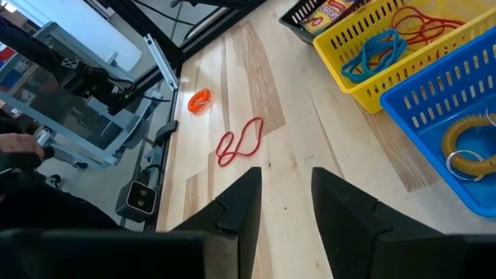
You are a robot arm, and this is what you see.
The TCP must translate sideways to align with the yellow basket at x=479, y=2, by 7.5 inches to the right.
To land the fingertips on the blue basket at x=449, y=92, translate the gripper 5.7 inches to the right, 0.3 inches up and 4.8 inches forward.
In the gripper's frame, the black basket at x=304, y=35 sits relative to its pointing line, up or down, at 2.0 inches up.
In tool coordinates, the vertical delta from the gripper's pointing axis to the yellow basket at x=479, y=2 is 3.2 inches up.
